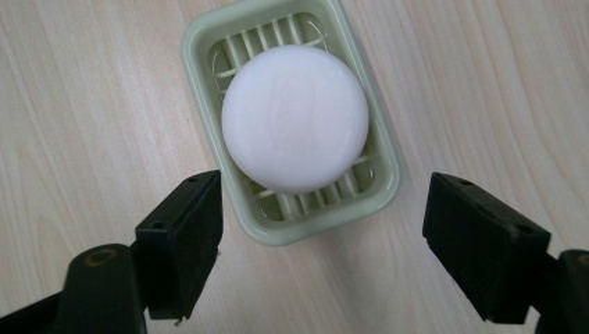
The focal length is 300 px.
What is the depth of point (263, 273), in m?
0.179
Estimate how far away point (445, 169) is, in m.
0.180
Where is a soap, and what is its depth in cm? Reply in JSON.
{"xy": [296, 117], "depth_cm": 12.7}
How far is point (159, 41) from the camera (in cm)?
18.2
